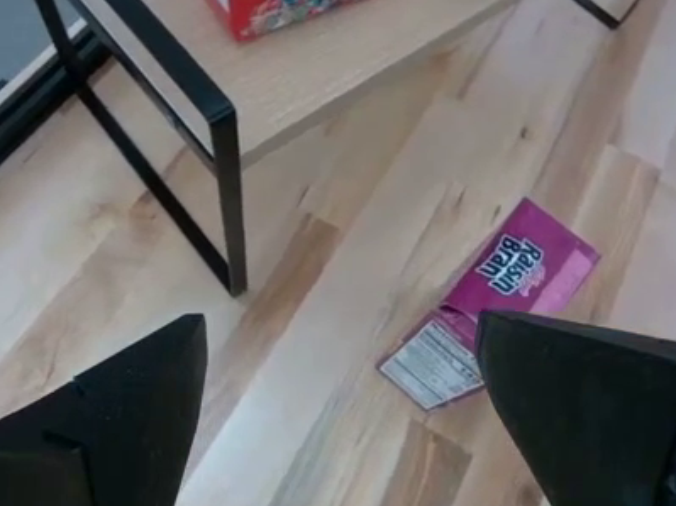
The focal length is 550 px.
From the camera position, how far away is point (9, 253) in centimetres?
33.5

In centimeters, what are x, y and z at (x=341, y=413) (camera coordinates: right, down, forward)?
(0.1, 9.5, 32.7)

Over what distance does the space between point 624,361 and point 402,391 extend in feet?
0.895

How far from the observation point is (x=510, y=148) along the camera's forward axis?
1.403 ft

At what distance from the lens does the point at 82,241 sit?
346 millimetres

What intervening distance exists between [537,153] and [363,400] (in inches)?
9.22

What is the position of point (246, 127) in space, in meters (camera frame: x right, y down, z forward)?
(-0.038, -0.051, 0.221)

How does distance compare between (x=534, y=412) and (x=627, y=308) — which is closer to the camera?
(x=534, y=412)

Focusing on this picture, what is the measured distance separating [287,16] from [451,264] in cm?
20.5

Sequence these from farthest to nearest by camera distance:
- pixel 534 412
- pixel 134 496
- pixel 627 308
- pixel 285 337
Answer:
pixel 627 308
pixel 285 337
pixel 534 412
pixel 134 496

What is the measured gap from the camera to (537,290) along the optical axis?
0.239 metres

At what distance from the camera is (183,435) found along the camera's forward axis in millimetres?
90

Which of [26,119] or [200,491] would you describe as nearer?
[200,491]

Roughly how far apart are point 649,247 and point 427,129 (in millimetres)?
178

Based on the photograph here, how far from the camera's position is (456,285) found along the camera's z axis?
238 mm

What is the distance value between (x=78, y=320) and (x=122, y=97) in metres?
0.174

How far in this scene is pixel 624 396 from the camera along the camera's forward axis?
0.070 m

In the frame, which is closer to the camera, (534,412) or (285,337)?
(534,412)

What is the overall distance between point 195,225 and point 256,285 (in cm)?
5.9

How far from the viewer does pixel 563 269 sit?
247 mm

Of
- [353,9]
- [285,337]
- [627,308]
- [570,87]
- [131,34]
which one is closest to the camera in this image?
[131,34]

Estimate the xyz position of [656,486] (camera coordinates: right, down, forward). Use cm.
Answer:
(3.6, 2.7, 6.6)

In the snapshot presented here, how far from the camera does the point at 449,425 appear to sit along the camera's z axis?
0.334m
